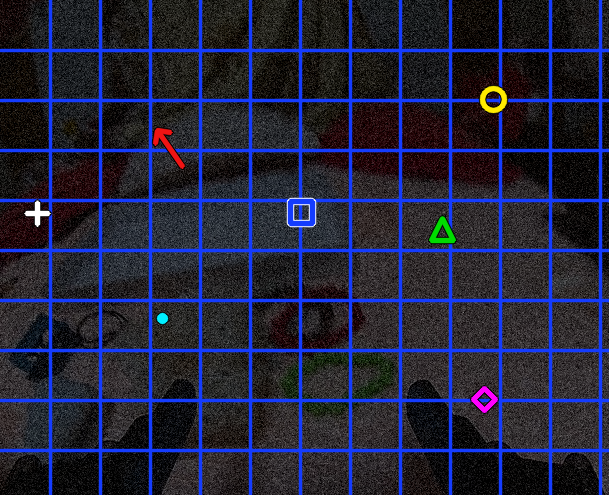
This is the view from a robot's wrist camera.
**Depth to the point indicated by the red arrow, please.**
Around 0.884 m.

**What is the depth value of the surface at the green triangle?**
Roughly 0.338 m.

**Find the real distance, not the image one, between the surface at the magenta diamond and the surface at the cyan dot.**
Best guess: 0.231 m.

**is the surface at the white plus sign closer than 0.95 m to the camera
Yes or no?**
Yes.

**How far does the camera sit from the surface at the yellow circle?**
0.904 m, roughly.

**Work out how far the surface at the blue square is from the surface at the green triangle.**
I'd say 0.172 m.

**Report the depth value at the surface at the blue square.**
0.395 m, roughly.

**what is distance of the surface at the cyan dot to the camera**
About 0.213 m from the camera.

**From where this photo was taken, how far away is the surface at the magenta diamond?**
Looks like 0.157 m.

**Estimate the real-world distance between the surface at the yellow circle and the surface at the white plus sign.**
Around 1.341 m, point to point.

